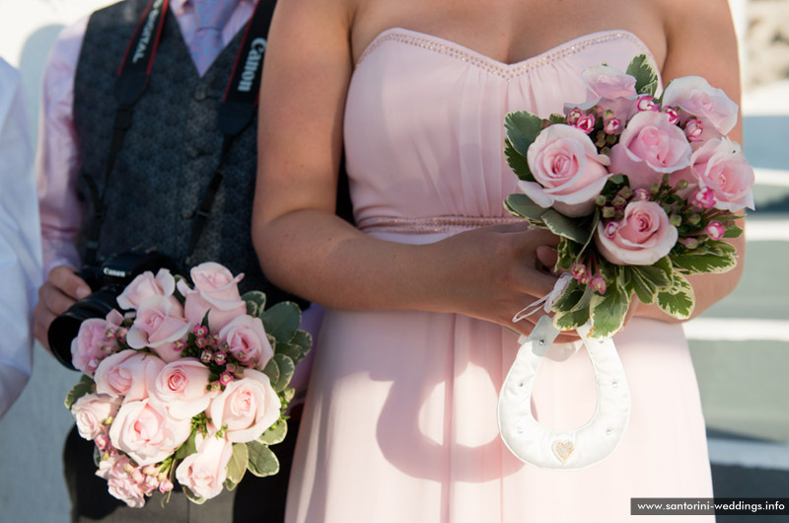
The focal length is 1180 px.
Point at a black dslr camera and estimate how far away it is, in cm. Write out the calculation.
Position in the image: (101, 295)
Edges: (49, 346), (157, 251)
Span in pixels = √((157 - 49)² + (346 - 251)²) = 144 px
Actual span ≈ 14.9 cm
Distance from the camera = focal length × actual span / span in pixels = 1180 × 14.9 / 144 = 122.1 cm
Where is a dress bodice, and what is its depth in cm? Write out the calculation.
Position in the image: (451, 120)
Edges: (347, 171), (631, 35)
Span in pixels = √((631 - 347)² + (171 - 35)²) = 315 px
Actual span ≈ 31.6 cm
Distance from the camera = focal length × actual span / span in pixels = 1180 × 31.6 / 315 = 118.4 cm
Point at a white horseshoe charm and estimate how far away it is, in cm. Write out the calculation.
Position in the image: (563, 440)
Edges: (549, 468), (583, 326)
Span in pixels = √((583 - 549)² + (468 - 326)²) = 146 px
Actual span ≈ 12.6 cm
Distance from the camera = focal length × actual span / span in pixels = 1180 × 12.6 / 146 = 101.8 cm
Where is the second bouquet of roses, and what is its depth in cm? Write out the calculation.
Position in the image: (631, 191)
Edges: (608, 336), (647, 59)
Span in pixels = √((647 - 608)² + (336 - 59)²) = 280 px
Actual span ≈ 21.8 cm
Distance from the camera = focal length × actual span / span in pixels = 1180 × 21.8 / 280 = 91.9 cm
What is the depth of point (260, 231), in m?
1.22
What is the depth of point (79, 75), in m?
1.52
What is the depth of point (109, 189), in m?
1.47
